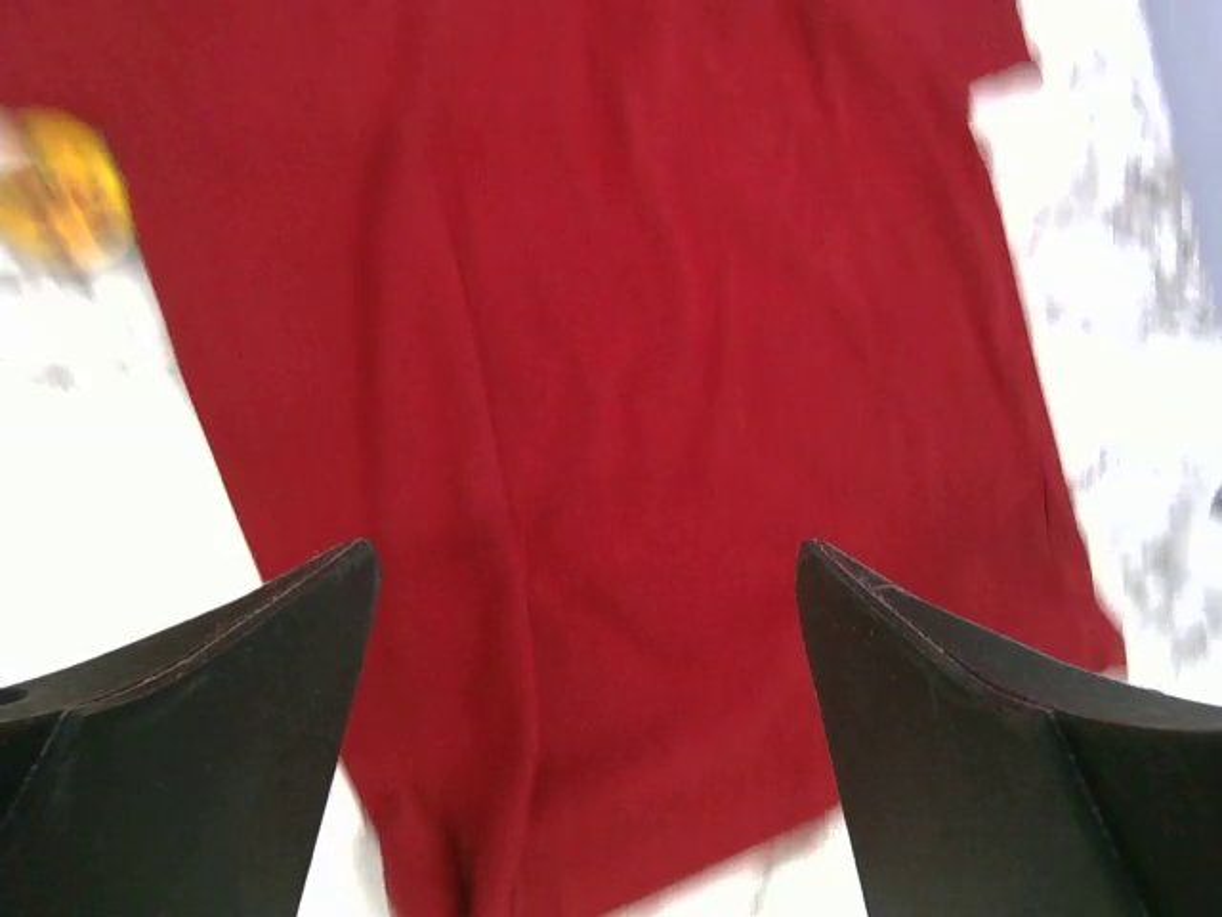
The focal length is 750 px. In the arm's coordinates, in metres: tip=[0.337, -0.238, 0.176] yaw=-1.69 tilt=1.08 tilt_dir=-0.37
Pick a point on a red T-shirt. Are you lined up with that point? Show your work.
Red T-shirt: at (592, 304)
Where the gripper would land if lowered straight down: (426, 571)
Offset right in the picture ≈ 0.067 m
Offset up in the picture ≈ 0.118 m
Picture right, in the arm's axes = (cos(yaw), sin(yaw)) = (cos(-1.69), sin(-1.69)) = (-0.119, -0.993)
Picture up, in the arm's axes = (-sin(yaw), cos(yaw)) = (0.993, -0.119)
Move = offset right × picture right + offset up × picture up = 0.067 × (-0.119, -0.993) + 0.118 × (0.993, -0.119) = (0.109, -0.081) m
Target = tip + move = (0.337, -0.238) + (0.109, -0.081) = (0.446, -0.319) m
Distance to move = √(0.109² + (-0.081)²) = 0.136 m
Lined up (within 0.02 m)? 0.136 ≥ 0.02, so no
